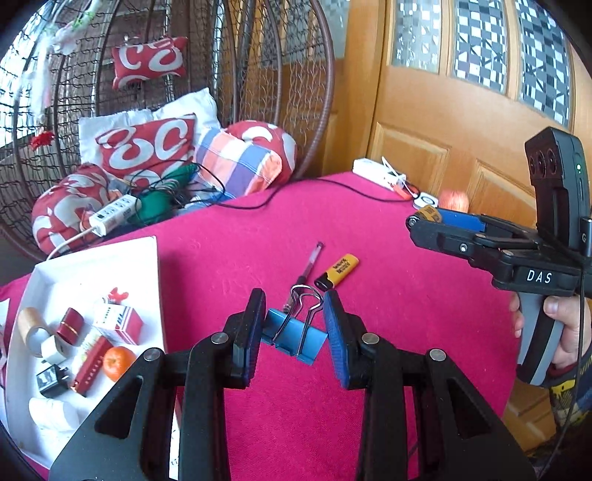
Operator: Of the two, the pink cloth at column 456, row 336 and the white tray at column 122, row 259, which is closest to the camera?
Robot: the pink cloth
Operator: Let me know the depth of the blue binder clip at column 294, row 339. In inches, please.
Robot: 4.3 inches
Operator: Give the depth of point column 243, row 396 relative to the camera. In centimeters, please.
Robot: 17.2 centimeters
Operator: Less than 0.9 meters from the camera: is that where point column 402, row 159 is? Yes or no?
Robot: yes
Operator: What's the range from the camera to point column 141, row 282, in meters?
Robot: 0.258 meters
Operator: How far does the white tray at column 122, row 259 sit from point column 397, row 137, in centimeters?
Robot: 70.5 centimeters
